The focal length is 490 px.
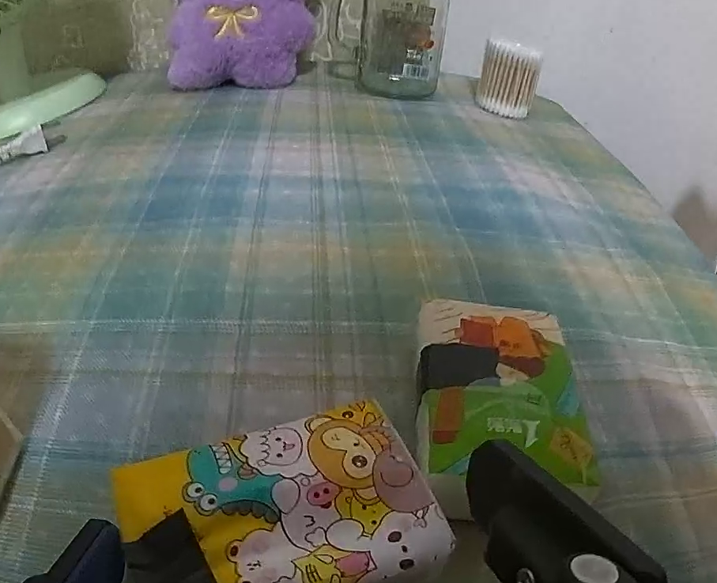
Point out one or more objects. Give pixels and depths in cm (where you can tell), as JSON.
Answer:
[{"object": "yellow cartoon-animal tissue pack", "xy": [286, 516], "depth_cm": 9.8}, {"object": "cotton swab tub", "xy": [507, 77], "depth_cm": 41.4}, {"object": "glass jar mug", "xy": [402, 25]}, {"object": "plaid tablecloth", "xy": [310, 231], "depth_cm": 23.3}]

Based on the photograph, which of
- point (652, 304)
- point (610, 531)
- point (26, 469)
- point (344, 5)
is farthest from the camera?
point (344, 5)

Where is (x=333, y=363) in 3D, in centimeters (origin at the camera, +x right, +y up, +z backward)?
(-0.9, -2.5, -17.0)

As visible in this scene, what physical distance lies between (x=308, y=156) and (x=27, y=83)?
1.080 ft

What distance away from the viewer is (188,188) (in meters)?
0.259

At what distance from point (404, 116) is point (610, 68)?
341 millimetres

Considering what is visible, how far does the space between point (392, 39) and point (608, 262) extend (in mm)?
267

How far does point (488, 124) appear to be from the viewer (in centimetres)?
40.0

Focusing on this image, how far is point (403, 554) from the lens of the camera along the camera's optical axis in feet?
0.313

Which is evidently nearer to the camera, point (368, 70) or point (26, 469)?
point (26, 469)

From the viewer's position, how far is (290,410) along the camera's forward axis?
0.152m

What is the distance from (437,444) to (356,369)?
55mm

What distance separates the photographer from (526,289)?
0.715 feet

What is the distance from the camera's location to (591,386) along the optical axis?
0.176 metres

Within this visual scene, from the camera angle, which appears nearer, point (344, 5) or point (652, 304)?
point (652, 304)

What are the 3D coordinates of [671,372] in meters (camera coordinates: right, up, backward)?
(0.146, -0.029, -0.190)

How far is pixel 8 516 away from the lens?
0.353 feet

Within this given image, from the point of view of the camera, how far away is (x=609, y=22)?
1.546ft
